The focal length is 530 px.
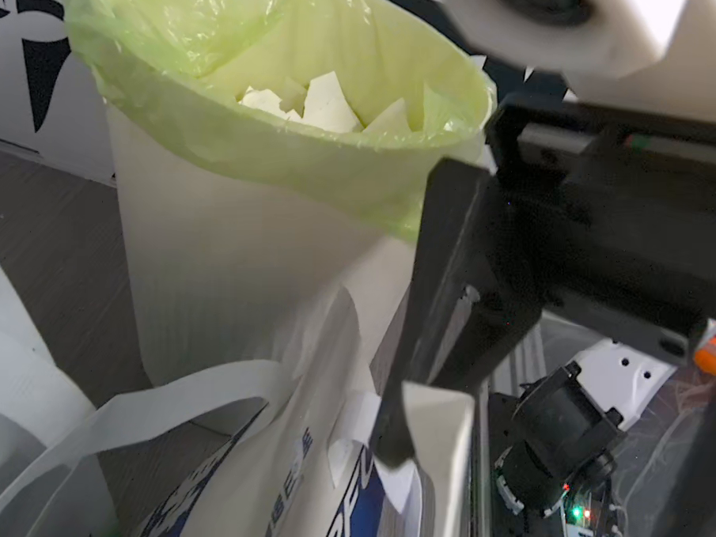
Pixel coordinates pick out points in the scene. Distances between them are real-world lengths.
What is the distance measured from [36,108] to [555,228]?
2.415ft

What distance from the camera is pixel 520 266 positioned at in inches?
6.33

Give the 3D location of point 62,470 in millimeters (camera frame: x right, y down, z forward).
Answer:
(-137, 91, 269)

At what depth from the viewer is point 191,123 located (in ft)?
0.951

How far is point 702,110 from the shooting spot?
0.109 meters

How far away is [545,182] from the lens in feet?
0.469

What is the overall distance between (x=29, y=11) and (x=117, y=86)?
1.431 ft

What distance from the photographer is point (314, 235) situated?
32.4 cm

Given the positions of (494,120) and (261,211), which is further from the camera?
(261,211)

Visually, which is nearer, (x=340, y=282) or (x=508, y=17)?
(x=508, y=17)

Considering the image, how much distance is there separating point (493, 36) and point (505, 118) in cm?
6.1

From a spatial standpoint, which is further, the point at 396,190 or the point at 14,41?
the point at 14,41

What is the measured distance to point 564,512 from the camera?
48.6 centimetres

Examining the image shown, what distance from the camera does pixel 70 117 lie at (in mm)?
711

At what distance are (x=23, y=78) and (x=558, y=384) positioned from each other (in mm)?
682

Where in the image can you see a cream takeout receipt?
[446,477]

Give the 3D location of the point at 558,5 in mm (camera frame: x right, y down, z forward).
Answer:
(30, -36, 77)

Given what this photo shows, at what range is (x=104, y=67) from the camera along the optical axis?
1.009 ft
